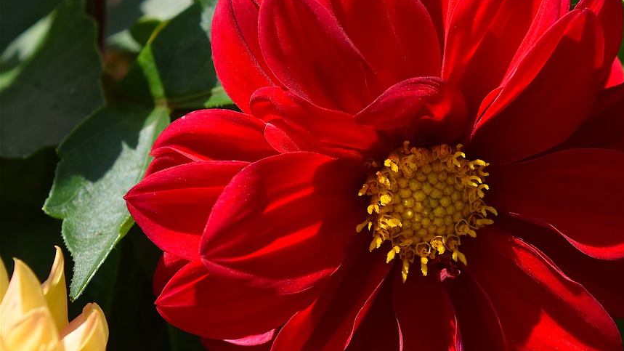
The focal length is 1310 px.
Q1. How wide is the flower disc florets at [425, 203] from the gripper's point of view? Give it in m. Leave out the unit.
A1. 0.024

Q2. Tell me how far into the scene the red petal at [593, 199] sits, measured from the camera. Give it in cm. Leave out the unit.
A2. 22.8

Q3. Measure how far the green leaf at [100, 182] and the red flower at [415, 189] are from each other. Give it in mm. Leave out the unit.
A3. 67

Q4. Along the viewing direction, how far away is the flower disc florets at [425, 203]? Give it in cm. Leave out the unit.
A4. 23.8

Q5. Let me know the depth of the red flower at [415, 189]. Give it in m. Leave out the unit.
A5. 0.236

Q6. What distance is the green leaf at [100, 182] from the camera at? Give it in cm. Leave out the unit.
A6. 25.9

